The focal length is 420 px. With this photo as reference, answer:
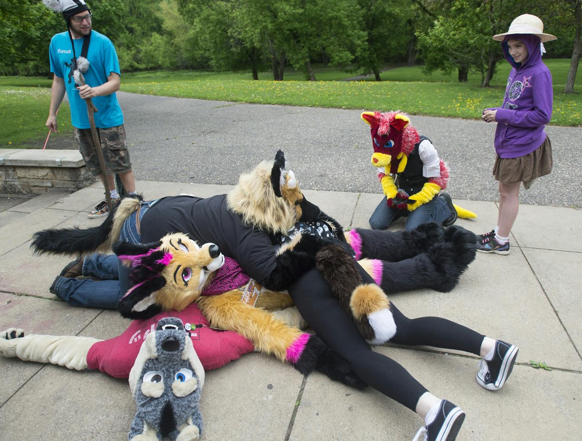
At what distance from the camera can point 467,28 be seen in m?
17.1

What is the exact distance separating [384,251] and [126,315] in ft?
6.29

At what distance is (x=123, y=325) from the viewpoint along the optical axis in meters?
2.74

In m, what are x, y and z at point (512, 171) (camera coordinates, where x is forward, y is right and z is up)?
(3.28, 1.70, 0.37)

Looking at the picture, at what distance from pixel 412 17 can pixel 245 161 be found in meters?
32.4

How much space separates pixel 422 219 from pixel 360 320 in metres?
1.74

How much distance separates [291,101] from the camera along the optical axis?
12.4 m

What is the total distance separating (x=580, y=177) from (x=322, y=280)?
4784 mm

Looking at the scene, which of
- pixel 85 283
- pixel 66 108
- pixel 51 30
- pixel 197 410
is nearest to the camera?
pixel 197 410

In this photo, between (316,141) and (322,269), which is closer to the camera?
(322,269)

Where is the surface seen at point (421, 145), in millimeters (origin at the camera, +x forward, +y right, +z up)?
(3633, 1115, 644)

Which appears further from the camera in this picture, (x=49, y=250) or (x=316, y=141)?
(x=316, y=141)

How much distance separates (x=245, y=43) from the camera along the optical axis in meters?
32.7

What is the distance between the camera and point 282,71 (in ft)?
107

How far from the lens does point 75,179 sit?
5.39 m

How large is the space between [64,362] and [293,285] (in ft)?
4.58

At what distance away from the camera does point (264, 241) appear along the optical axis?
242cm

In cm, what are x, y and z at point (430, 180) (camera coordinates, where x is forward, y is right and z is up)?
(372, 122, 35)

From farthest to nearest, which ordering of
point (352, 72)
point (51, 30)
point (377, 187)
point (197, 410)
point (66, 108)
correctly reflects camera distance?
point (352, 72), point (51, 30), point (66, 108), point (377, 187), point (197, 410)

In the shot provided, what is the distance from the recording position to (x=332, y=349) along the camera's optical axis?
88.2 inches

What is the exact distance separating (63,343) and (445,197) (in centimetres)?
324

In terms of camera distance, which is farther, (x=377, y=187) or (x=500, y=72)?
(x=500, y=72)

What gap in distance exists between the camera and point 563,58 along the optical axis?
4172cm
